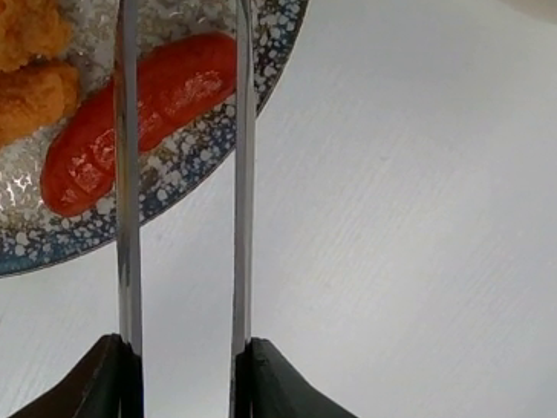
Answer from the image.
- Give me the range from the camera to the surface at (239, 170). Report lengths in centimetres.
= 25.8
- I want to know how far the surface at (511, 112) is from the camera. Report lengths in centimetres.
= 29.2
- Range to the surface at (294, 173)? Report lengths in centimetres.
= 27.7
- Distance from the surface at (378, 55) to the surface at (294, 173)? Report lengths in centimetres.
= 6.0
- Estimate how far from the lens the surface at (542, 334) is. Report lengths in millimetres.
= 358
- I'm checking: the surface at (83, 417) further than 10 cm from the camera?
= no
